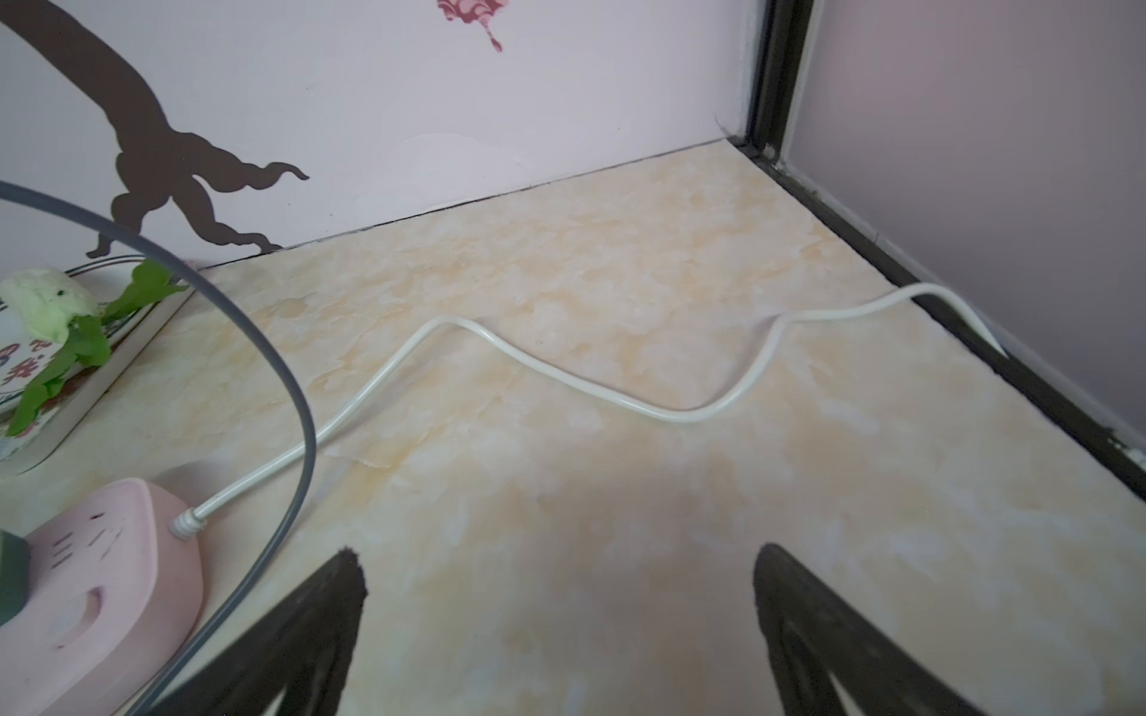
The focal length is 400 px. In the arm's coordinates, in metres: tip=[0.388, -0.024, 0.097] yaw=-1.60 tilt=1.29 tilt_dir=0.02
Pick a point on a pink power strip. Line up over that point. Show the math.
Pink power strip: at (105, 620)
Spot straight below the gripper: (598, 657)
Offset right in the picture: about -0.192 m
Offset up in the picture: about 0.010 m
Picture right, in the arm's axes = (cos(yaw), sin(yaw)) = (cos(-1.60), sin(-1.60)) = (-0.029, -1.000)
Picture up, in the arm's axes = (-sin(yaw), cos(yaw)) = (1.000, -0.029)
Move = offset right * picture right + offset up * picture up = -0.192 * (-0.029, -1.000) + 0.010 * (1.000, -0.029) = (0.016, 0.192) m
Goal = tip + move = (0.388, -0.024) + (0.016, 0.192) = (0.404, 0.168) m
Length of the move = sqrt(0.016^2 + 0.192^2) = 0.193 m
Lined up to begin with (within 0.02 m)? 0.193 >= 0.02, so no
